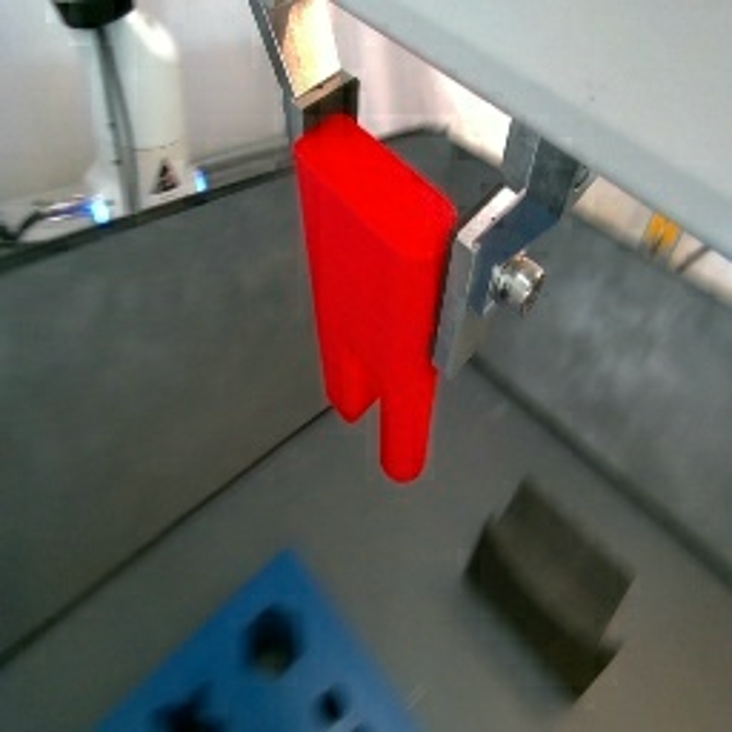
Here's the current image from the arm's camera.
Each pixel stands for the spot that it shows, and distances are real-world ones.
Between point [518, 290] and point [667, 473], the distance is 52.7 centimeters.
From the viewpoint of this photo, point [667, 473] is 51.2 centimeters away.
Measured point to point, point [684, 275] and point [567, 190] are 58.3 centimeters apart.
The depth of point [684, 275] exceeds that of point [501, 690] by 16.8 centimeters.
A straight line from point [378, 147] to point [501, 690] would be 37.6 centimeters long.
